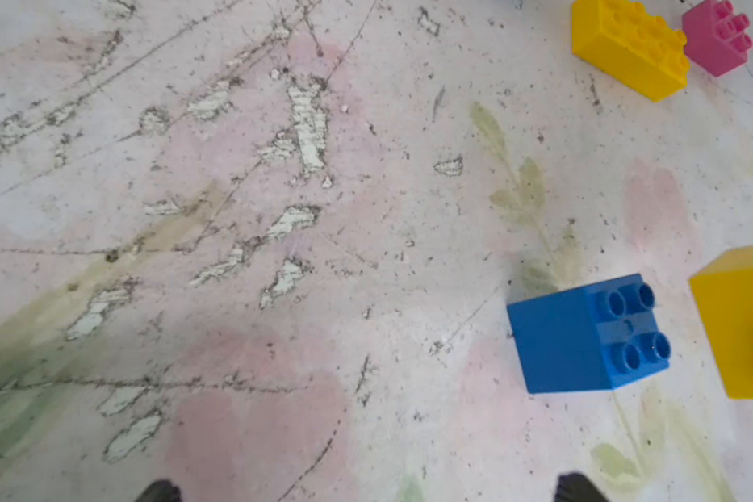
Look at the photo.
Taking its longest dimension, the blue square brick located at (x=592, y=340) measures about 1.9 in.
